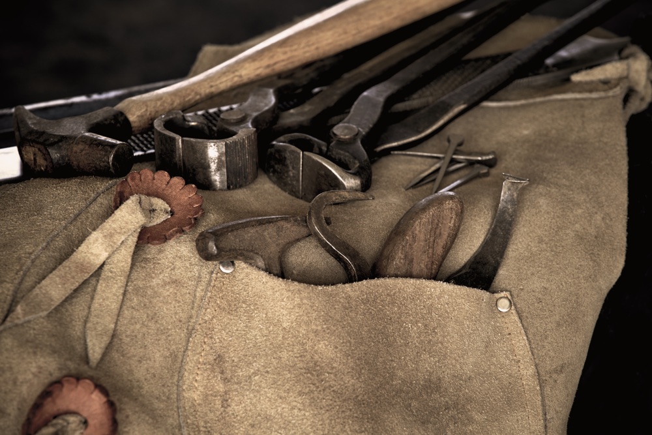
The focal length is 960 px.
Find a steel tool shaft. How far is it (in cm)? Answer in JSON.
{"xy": [492, 240], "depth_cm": 72.9}
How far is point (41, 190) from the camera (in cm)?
69.5
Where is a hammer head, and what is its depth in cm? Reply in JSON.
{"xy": [75, 143], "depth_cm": 70.5}
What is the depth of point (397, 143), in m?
0.82
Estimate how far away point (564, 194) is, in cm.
78.5
